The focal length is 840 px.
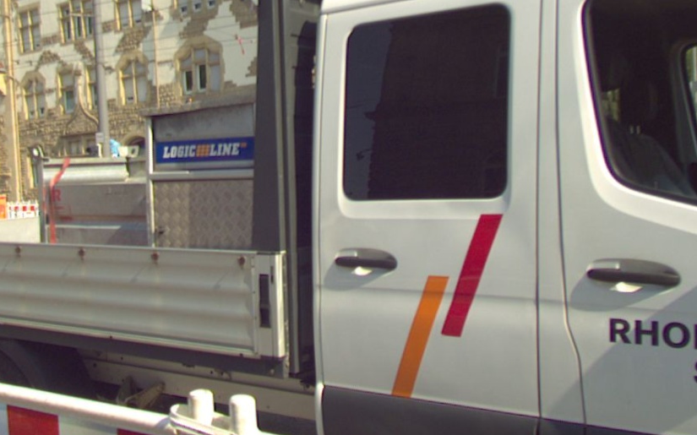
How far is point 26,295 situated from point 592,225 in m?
2.56

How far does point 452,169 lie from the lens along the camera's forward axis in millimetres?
2998

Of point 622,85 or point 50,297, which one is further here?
point 50,297

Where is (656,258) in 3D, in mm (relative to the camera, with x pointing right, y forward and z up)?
(880, 2688, -117)

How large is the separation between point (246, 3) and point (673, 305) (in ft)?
5.67

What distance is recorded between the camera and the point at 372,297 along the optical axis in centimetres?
310

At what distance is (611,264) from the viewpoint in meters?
2.74

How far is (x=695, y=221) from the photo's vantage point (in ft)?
8.65

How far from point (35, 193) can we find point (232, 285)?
6.13 ft

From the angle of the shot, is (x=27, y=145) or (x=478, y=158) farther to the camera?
(x=27, y=145)

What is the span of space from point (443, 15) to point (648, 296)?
41.4 inches

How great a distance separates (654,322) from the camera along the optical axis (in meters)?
2.67

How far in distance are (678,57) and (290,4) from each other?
4.37 ft

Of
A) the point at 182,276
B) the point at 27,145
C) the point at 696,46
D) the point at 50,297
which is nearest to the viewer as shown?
the point at 696,46

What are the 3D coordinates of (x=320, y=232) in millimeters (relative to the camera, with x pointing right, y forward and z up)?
(-116, 3275, -58)

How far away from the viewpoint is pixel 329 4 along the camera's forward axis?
343cm

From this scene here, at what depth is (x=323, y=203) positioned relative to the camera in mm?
3262

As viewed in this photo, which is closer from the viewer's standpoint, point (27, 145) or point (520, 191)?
point (520, 191)

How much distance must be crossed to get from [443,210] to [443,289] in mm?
259

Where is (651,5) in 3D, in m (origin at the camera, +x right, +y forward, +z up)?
(0.89, 2.75, 0.62)

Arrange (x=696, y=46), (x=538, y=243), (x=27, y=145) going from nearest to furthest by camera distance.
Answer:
(x=696, y=46)
(x=538, y=243)
(x=27, y=145)

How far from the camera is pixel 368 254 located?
312 centimetres

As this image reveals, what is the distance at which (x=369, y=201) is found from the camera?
10.2 feet
